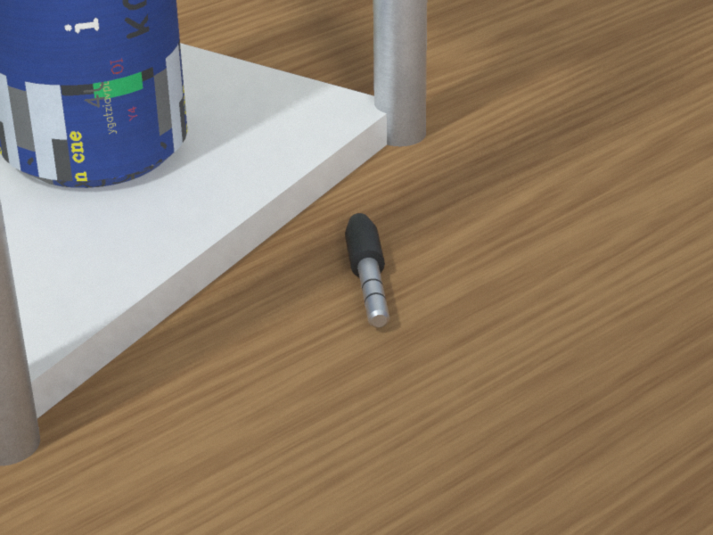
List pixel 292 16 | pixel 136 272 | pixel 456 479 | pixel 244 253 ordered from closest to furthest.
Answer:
pixel 456 479 → pixel 136 272 → pixel 244 253 → pixel 292 16

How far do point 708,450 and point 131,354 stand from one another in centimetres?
16.4

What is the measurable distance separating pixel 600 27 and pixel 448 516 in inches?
11.83

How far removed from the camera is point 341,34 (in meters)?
0.622

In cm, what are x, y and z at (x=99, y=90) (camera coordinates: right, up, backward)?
(-7.9, 5.5, -47.2)

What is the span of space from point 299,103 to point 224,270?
0.093 m

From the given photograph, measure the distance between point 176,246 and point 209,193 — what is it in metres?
0.033

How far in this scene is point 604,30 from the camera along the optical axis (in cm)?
62.1

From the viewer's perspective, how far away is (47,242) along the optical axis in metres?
0.468

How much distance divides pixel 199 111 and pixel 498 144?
10.6 centimetres

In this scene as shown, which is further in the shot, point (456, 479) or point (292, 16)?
point (292, 16)

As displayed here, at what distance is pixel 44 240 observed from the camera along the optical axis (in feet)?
1.541

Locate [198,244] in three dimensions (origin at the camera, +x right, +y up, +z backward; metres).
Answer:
(-0.048, 0.007, -0.466)

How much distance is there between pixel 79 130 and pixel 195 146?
52 mm

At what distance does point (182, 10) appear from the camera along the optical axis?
0.645 m

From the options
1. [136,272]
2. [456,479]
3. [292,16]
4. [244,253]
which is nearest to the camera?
[456,479]

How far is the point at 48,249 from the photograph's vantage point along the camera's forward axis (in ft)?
1.527

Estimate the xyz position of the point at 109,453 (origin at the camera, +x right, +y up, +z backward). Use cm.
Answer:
(-6.5, -4.9, -40.3)

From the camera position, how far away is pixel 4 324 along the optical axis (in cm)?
37.9

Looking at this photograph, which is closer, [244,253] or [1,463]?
[1,463]

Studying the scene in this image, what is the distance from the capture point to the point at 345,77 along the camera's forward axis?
0.589 m

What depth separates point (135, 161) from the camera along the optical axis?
1.607 ft
